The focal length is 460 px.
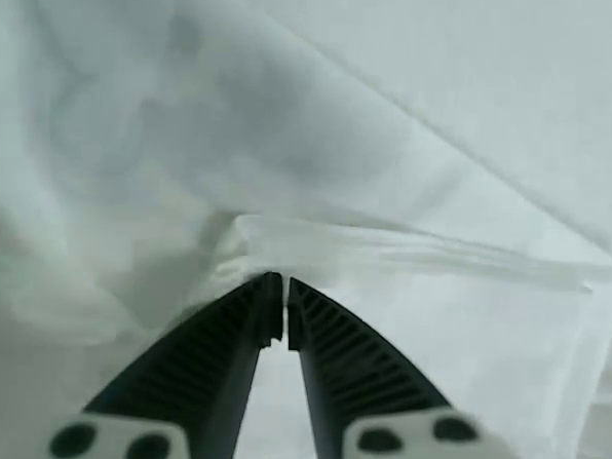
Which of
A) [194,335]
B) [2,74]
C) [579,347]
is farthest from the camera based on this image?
[579,347]

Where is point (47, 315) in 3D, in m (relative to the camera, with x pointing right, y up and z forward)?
(-0.078, -0.026, 0.141)

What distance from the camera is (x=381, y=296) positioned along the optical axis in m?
0.143

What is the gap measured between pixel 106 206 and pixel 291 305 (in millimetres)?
64

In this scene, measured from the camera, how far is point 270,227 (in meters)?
0.137

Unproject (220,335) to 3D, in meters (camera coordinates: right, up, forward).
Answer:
(-0.019, -0.024, 0.105)

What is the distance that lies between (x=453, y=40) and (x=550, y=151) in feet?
0.144

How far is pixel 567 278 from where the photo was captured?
14.6cm

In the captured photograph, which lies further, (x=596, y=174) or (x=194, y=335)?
(x=596, y=174)

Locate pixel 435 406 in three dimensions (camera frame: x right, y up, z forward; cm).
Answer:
(2.3, -3.2, 8.3)

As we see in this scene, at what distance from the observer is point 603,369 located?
0.154 meters

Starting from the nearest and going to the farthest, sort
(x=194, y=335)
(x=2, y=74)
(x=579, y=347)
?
(x=194, y=335) < (x=2, y=74) < (x=579, y=347)

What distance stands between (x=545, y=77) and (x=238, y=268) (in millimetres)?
105

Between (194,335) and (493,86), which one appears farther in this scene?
(493,86)

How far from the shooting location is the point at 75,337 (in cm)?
14.3

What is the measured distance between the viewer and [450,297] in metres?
0.145

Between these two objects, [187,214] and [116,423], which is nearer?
[116,423]

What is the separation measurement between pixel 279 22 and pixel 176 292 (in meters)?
0.084

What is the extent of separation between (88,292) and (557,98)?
0.492 feet

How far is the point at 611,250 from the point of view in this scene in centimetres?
14.3

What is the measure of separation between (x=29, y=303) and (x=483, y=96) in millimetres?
148

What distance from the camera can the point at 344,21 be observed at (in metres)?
0.130

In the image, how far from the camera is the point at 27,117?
130mm
